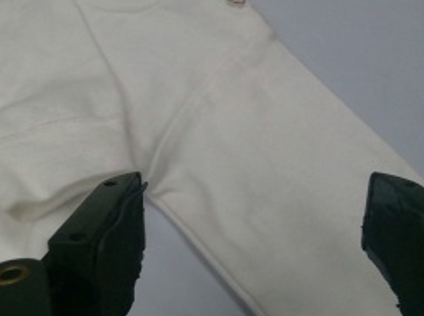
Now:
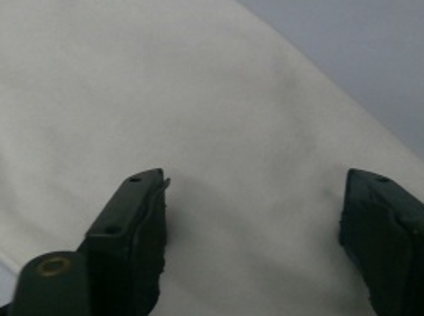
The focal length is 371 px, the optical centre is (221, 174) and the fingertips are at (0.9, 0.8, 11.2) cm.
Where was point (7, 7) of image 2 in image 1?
[223, 104]
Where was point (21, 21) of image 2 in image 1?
[231, 114]
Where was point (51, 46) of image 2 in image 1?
[249, 133]
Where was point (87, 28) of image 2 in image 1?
[273, 127]
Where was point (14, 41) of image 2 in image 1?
[226, 125]
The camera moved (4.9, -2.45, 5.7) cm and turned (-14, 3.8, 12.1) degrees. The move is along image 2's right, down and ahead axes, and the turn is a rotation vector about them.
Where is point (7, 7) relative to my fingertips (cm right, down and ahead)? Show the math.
Same point in image 1: (223, 104)
Lens distortion: small
Without the rotation = (223, 104) rotated by (14, -3.8, -12.1) degrees = (171, 8)
Disparity in x = 171 - 7 = 164 px
Pixels from centre = 171 - 221 = -50 px
Depth = (focal length * move right - pixels from centre * move ahead) / disparity = (371 * 4.9 - (-50) * 5.7) / 164 = (1817.9 - (-285)) / 164 = 2102.9 / 164 = 12.8 cm
Right of the camera ≈ -7.5 cm
Down from the camera ≈ -5.9 cm
From the fingertips = (right, down, depth) - fingertips = (-7.5, -5.9, 12.8) - (0.9, 0.8, 11.2) = (-8.4, -6.7, 1.6) cm
Between the fingers? no
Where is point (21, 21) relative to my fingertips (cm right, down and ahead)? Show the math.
Same point in image 1: (231, 114)
Lens distortion: small
Without the rotation = (231, 114) rotated by (14, -3.8, -12.1) degrees = (182, 17)
Disparity in x = 182 - 21 = 161 px
Pixels from centre = 182 - 221 = -39 px
Depth = (focal length * move right - pixels from centre * move ahead) / disparity = (371 * 4.9 - (-39) * 5.7) / 161 = (1817.9 - (-222.3)) / 161 = 2040.2 / 161 = 12.7 cm
Right of the camera = (x - centre x) * depth / focal length = (21 - 221) * 12.7 / 371 = -6.8 cm
Down from the camera = (y - centre y) * depth / focal length = (21 - 174) * 12.7 / 371 = -5.2 cm
From the fingertips = (right, down, depth) - fingertips = (-6.8, -5.2, 12.7) - (0.9, 0.8, 11.2) = (-7.7, -6.0, 1.5) cm
Between the fingers? no
